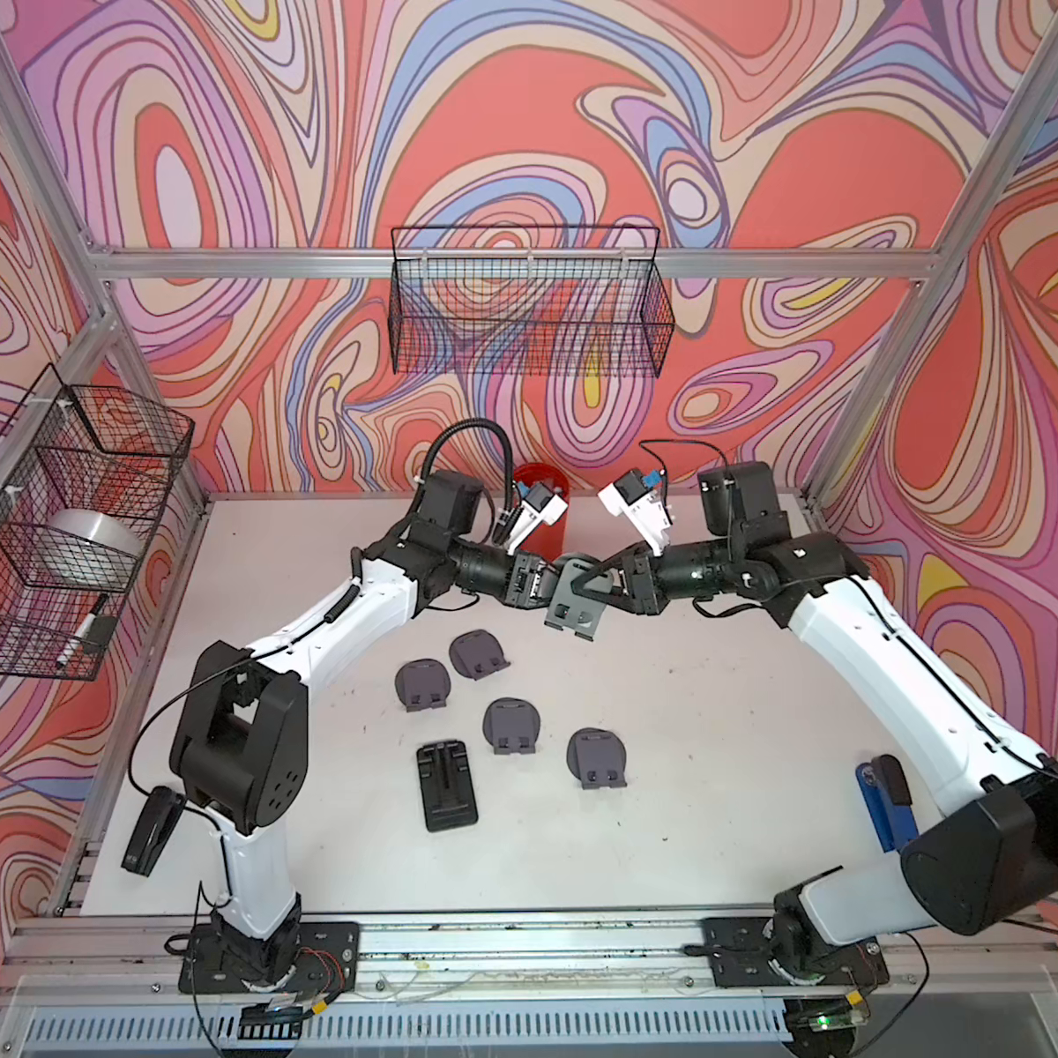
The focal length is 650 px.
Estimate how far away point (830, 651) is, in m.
0.525
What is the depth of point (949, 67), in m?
0.759
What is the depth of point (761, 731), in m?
0.937
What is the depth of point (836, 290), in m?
0.970
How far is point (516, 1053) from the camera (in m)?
0.709
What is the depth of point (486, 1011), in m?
0.720
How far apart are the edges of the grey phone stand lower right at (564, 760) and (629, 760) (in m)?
0.089
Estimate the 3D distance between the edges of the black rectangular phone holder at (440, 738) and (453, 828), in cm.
11.4
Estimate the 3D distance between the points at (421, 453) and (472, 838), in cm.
66.4
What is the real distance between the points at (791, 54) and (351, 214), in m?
0.568
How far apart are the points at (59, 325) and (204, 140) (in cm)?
31.1
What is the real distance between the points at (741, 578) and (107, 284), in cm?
92.6
